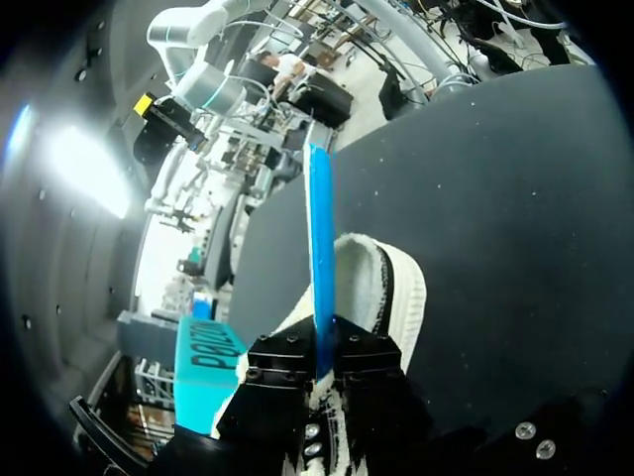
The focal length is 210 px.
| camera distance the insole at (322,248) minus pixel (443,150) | -5.6cm. |
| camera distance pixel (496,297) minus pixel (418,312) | -3.5cm. |
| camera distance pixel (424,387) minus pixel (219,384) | -10.3cm. |
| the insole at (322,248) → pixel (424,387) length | 12.6cm. |
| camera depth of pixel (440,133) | 16.1cm. |
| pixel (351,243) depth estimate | 15.6cm. |
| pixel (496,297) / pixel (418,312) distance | 5.7cm. |
